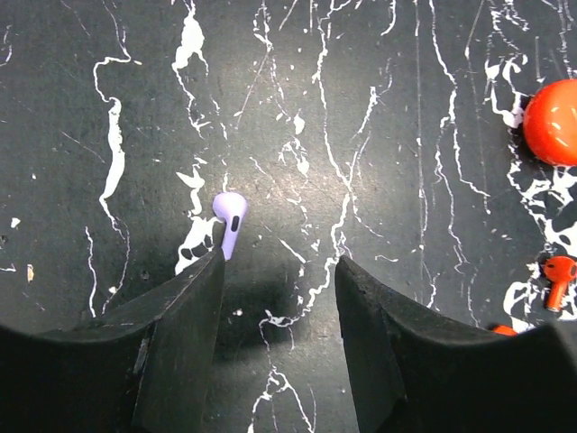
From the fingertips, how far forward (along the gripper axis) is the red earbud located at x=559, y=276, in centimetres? 2.4 cm
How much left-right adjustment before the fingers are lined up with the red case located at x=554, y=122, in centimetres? 15.1 cm right
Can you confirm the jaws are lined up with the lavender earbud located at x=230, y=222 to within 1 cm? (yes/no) no
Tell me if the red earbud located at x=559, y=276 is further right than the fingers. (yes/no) yes
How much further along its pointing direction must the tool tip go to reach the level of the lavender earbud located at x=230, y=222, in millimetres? 24 mm
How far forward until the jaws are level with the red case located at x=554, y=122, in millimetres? 83 mm
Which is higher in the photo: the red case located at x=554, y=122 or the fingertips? the red case located at x=554, y=122
